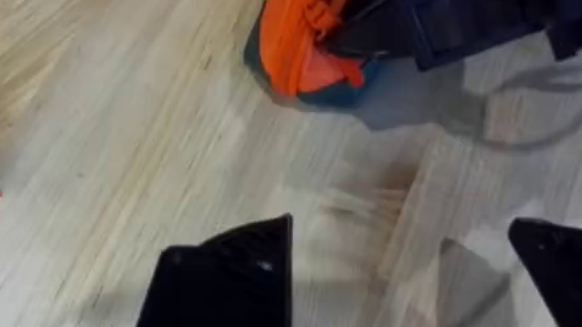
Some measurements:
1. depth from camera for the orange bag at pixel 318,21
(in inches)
9.7 inches
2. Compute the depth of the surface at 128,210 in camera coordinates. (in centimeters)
27.4 centimeters
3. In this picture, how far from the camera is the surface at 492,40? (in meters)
0.195 meters
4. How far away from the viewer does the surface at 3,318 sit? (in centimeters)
25.2 centimeters
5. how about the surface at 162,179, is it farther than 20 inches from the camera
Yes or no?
no
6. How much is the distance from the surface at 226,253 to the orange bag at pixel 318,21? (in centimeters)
13.5 centimeters
